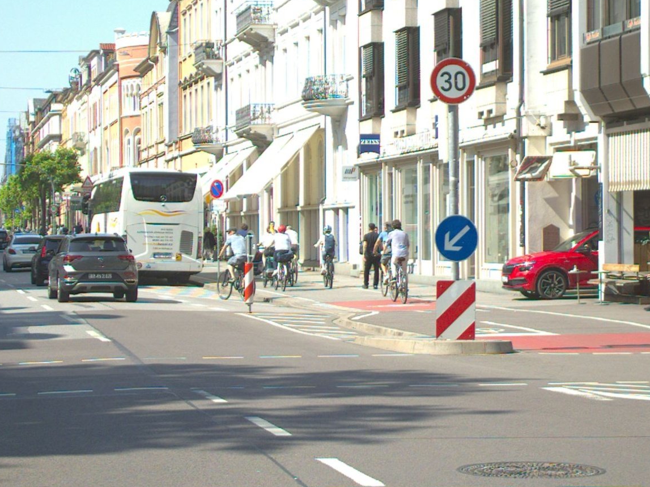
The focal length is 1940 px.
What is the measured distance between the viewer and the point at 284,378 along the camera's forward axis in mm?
19774

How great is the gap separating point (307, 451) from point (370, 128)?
50121 millimetres

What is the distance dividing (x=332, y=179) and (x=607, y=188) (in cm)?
2634

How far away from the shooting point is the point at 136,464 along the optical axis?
12.3 meters

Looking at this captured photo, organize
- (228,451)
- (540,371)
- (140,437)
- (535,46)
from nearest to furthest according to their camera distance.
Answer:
(228,451) < (140,437) < (540,371) < (535,46)

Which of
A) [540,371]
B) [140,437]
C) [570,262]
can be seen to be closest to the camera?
[140,437]

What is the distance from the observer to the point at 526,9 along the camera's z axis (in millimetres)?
48696

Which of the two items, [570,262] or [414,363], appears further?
[570,262]

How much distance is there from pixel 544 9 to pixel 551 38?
0.68m

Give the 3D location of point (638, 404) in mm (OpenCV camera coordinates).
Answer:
(2708, 1381, 16769)

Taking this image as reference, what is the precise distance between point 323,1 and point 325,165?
599 centimetres

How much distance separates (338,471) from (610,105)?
29.2 meters

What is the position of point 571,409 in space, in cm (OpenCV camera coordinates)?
(205, 137, 1610)

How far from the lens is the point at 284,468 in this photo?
11.9m

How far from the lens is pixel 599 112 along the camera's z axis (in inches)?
1657

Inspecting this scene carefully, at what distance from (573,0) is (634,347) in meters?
18.6

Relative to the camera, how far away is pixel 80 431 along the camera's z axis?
14455mm

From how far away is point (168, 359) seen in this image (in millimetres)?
22379

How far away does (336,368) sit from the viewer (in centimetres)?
2125

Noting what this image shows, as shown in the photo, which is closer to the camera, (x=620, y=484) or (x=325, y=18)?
(x=620, y=484)

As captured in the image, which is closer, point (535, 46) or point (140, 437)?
point (140, 437)

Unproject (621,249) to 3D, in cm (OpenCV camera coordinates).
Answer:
(613, 12, 4010)

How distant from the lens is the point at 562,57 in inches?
1736
